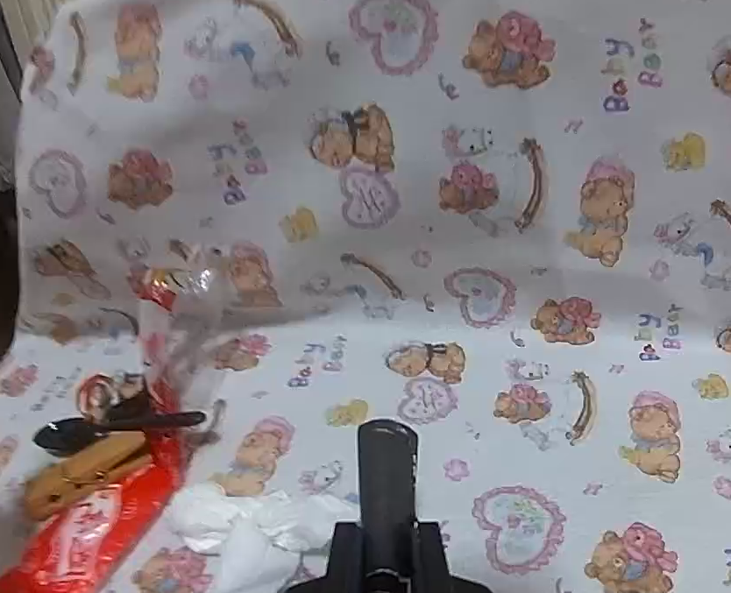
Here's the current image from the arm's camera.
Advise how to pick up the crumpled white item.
Pinch it gently to avoid tearing it
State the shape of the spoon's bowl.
Rounded oval
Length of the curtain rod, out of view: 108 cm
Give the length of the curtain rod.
108 cm
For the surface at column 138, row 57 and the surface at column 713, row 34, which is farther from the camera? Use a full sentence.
As for the surface at column 138, row 57 and the surface at column 713, row 34, the farther away is the surface at column 138, row 57.
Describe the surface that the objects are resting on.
White sheet with a teddy bear print
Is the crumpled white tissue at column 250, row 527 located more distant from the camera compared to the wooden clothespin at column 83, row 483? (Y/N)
N
